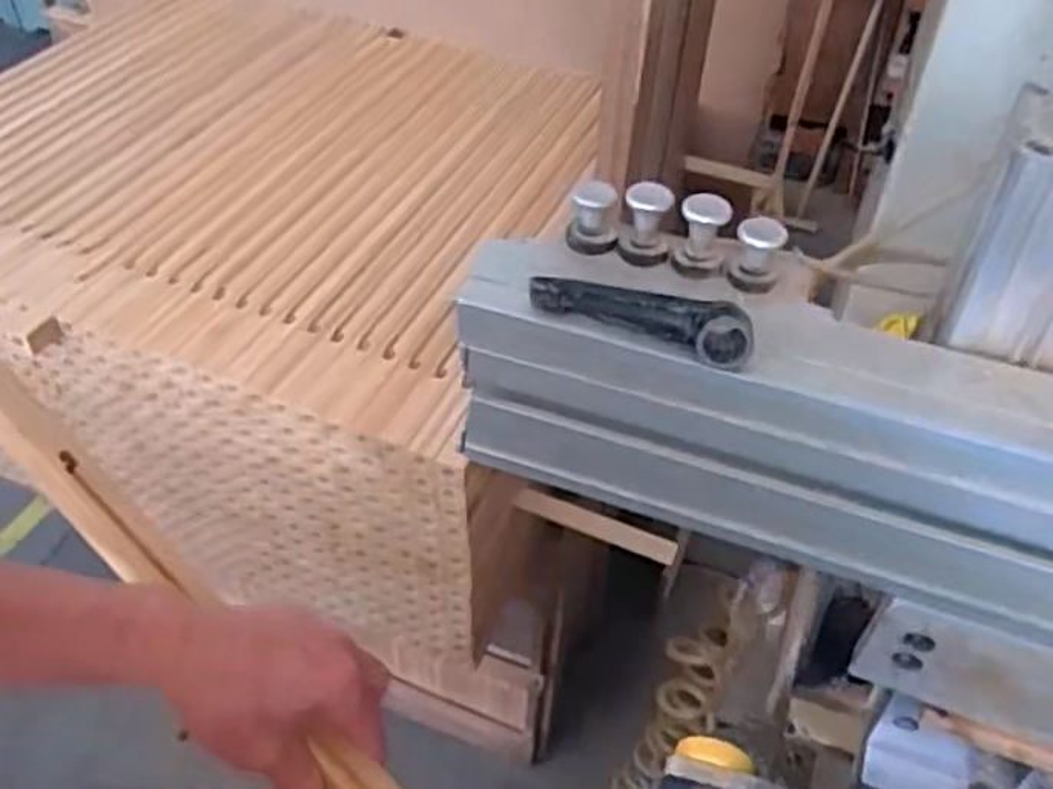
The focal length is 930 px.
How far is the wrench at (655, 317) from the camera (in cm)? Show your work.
Edge pixels: (530, 279), (752, 350)
Actual span across the view ≈ 9.3 cm
Apparent span = sqrt((752 - 530)^2 + (350 - 279)^2) = 233 px
Depth = focal length * actual span / apparent span = 930 * 9.3 / 233 = 37.1 cm
